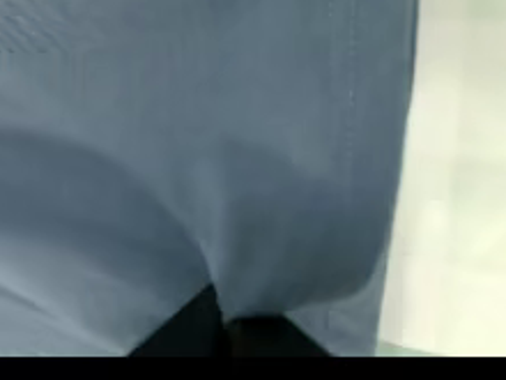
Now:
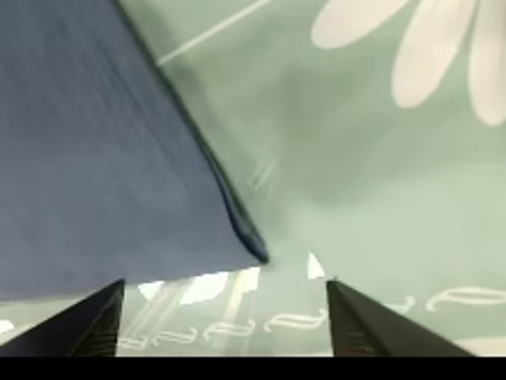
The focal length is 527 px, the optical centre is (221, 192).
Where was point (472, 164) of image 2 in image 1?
out of view
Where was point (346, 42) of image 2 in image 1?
out of view
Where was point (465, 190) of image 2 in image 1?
out of view
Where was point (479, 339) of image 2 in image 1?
out of view
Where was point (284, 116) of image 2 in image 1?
out of view
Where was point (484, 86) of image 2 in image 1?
out of view
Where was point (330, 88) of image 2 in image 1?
out of view
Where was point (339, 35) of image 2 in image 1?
out of view
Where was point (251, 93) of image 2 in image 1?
out of view
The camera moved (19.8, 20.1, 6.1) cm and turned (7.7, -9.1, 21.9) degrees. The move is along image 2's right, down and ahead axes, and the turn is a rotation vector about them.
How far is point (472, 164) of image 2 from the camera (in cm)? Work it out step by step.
Match in image 1: out of view, so can't triangulate
Depth by eye: about 16.4 cm
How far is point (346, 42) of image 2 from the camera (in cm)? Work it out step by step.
Match in image 1: out of view, so can't triangulate
Depth by eye: about 15.7 cm
